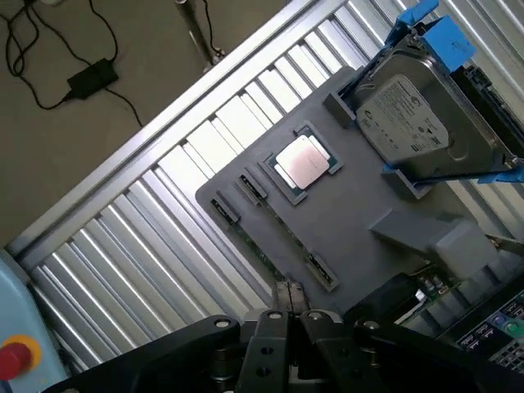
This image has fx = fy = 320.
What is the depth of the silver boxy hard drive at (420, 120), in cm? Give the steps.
Actual span ≈ 10.0 cm
Edges: (375, 64), (463, 174)
Apparent span = sqrt((463 - 375)^2 + (174 - 64)^2) = 141 px
Depth = focal length * actual span / apparent span = 320 * 10.0 / 141 = 22.7 cm
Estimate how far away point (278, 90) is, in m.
0.332
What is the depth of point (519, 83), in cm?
33.2
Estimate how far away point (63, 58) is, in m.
1.180
